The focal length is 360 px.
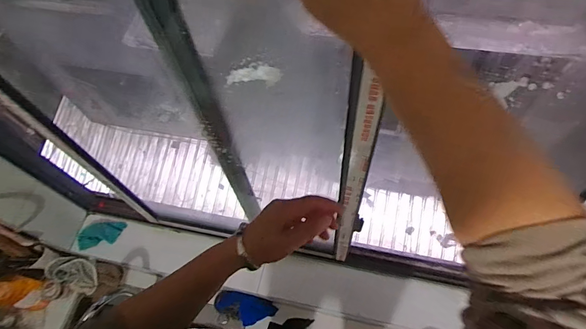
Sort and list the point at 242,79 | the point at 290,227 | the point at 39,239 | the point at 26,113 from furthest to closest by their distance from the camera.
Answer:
the point at 39,239, the point at 26,113, the point at 242,79, the point at 290,227

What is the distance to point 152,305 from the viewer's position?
39.0cm

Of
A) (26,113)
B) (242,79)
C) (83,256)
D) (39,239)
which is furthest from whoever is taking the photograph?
(83,256)

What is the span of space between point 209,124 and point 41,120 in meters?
0.45

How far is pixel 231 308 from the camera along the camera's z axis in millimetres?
1352

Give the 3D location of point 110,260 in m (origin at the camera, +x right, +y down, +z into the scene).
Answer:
(-0.711, 0.373, 1.400)

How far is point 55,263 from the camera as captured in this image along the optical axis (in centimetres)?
136.0

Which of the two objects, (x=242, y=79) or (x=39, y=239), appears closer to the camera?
(x=242, y=79)

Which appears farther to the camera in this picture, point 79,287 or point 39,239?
point 79,287

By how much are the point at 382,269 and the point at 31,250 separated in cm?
126.3

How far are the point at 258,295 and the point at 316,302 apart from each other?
220 millimetres

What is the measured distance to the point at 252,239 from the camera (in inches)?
16.18

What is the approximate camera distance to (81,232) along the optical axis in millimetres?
1376

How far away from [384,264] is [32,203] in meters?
1.23

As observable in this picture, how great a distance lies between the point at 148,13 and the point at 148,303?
0.34 meters

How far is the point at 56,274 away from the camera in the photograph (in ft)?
4.49

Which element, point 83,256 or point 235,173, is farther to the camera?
point 83,256

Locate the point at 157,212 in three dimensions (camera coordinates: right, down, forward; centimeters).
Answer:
(-48.7, 17.3, 129.4)

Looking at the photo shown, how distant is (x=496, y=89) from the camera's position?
1.533 ft

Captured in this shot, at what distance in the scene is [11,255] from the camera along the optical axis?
1.25 meters

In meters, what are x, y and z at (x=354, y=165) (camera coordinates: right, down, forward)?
(0.113, 0.002, 0.660)

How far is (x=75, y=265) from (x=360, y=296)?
1.10 m

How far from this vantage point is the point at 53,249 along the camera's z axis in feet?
4.38
